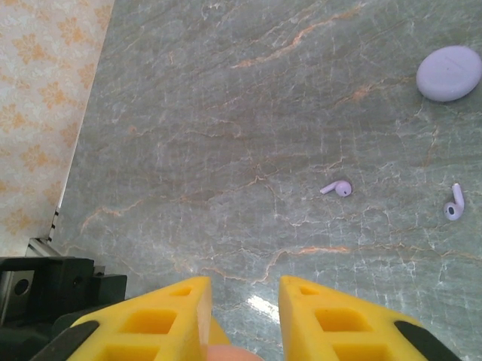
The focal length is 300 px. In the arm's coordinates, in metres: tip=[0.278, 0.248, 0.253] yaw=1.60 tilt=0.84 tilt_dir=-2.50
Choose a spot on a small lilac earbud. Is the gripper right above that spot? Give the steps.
Small lilac earbud: at (342, 187)
Spot straight below the gripper: (375, 252)
Offset right in the image: about -0.024 m
Offset up in the image: about 0.066 m
Image right, in the arm's axes = (cos(yaw), sin(yaw)) = (cos(1.60), sin(1.60)) = (-0.029, 1.000)
Image up, in the arm's axes = (-sin(yaw), cos(yaw)) = (-1.000, -0.029)
Move = offset right * image right + offset up * image up = -0.024 * (-0.029, 1.000) + 0.066 * (-1.000, -0.029) = (-0.065, -0.026) m
Goal = tip + move = (0.278, 0.248) + (-0.065, -0.026) = (0.213, 0.222) m
Distance to move = sqrt((-0.065)^2 + (-0.026)^2) = 0.070 m
Lined up (within 0.02 m)? 0.070 >= 0.02, so no
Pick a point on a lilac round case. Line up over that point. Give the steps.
Lilac round case: at (449, 73)
Spot straight below the gripper: (375, 252)
Offset right in the image: about 0.079 m
Offset up in the image: about 0.158 m
Image right, in the arm's axes = (cos(yaw), sin(yaw)) = (cos(1.60), sin(1.60)) = (-0.029, 1.000)
Image up, in the arm's axes = (-sin(yaw), cos(yaw)) = (-1.000, -0.029)
Move = offset right * image right + offset up * image up = 0.079 * (-0.029, 1.000) + 0.158 * (-1.000, -0.029) = (-0.160, 0.074) m
Goal = tip + move = (0.278, 0.248) + (-0.160, 0.074) = (0.118, 0.322) m
Distance to move = sqrt((-0.160)^2 + 0.074^2) = 0.176 m
Lined up before the move (within 0.02 m)? 0.176 >= 0.02, so no
